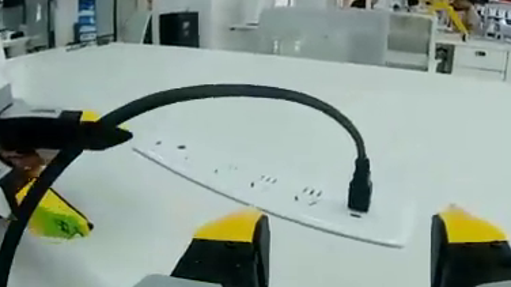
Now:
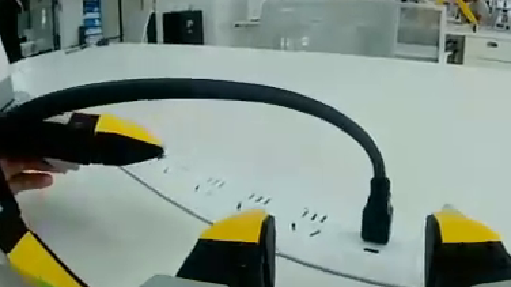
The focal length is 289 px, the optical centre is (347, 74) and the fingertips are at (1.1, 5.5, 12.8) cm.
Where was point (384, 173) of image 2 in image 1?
[365, 154]
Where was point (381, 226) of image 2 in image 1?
[363, 196]
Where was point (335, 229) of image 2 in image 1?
[327, 200]
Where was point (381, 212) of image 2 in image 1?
[363, 185]
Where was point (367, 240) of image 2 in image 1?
[352, 207]
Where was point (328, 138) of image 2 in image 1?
[318, 124]
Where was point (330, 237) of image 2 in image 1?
[324, 206]
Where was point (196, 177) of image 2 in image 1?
[211, 162]
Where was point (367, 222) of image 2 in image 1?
[352, 193]
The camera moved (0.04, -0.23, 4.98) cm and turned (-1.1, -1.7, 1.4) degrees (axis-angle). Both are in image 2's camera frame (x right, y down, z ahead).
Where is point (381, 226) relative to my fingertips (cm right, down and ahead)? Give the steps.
Match in image 1: (363, 196)
Lens distortion: too large to triangulate
Depth by eye ≈ 14.2 cm
Right of the camera ≈ 1.8 cm
Down from the camera ≈ 8.3 cm
From the fingertips = (right, down, depth) − fingertips = (1.8, 8.3, 14.2) − (1.1, 5.5, 12.8) = (0.7, 2.8, 1.4) cm
Between the fingers? no
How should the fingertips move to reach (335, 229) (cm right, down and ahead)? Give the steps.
Match in image 1: (327, 200)
Lens distortion: too large to triangulate
Depth by eye ≈ 16.2 cm
Right of the camera ≈ -0.8 cm
Down from the camera ≈ 9.7 cm
From the fingertips = (right, down, depth) − fingertips = (-0.8, 9.7, 16.2) − (1.1, 5.5, 12.8) = (-1.9, 4.2, 3.4) cm
Between the fingers? no
